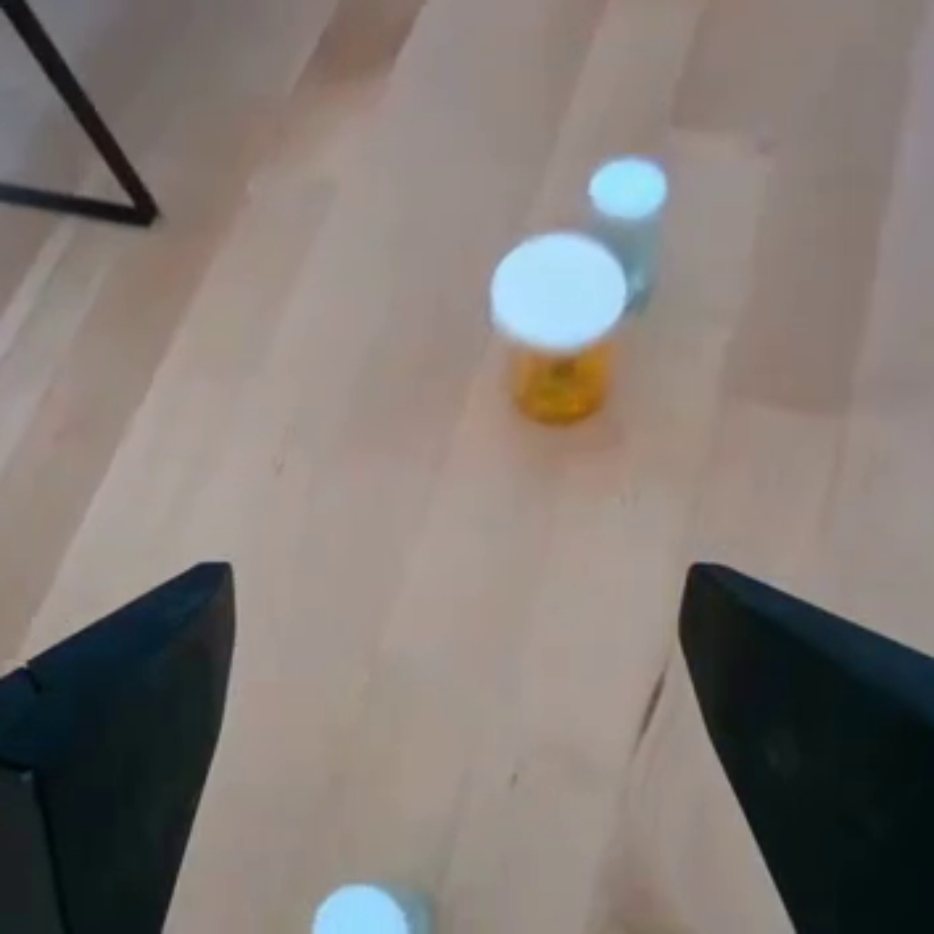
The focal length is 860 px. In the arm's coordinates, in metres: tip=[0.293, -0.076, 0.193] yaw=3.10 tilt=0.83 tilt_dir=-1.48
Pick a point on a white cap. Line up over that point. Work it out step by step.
White cap: pixel (560, 278)
Going straight down, the gripper lands at: (493, 793)
Error right in the image: about 0.034 m
Error up in the image: about 0.157 m
Image right, in the arm's axes = (cos(yaw), sin(yaw)) = (cos(3.10), sin(3.10)) = (-0.999, 0.042)
Image up, in the arm's axes = (-sin(yaw), cos(yaw)) = (-0.042, -0.999)
Move = error right * image right + error up * image up = 0.034 * (-0.999, 0.042) + 0.157 * (-0.042, -0.999) = (-0.041, -0.155) m
New position = tip + move = (0.293, -0.076) + (-0.041, -0.155) = (0.252, -0.231) m
Length of the move = sqrt((-0.041)^2 + (-0.155)^2) = 0.160 m
Already lined up (within 0.02 m)? 0.160 >= 0.02, so no
